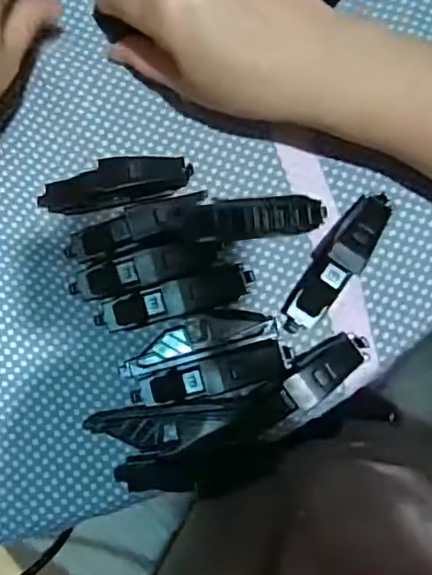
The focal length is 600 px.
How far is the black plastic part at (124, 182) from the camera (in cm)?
31.4
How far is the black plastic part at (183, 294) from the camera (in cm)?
31.1
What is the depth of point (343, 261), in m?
0.29
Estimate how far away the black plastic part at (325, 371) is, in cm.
29.5
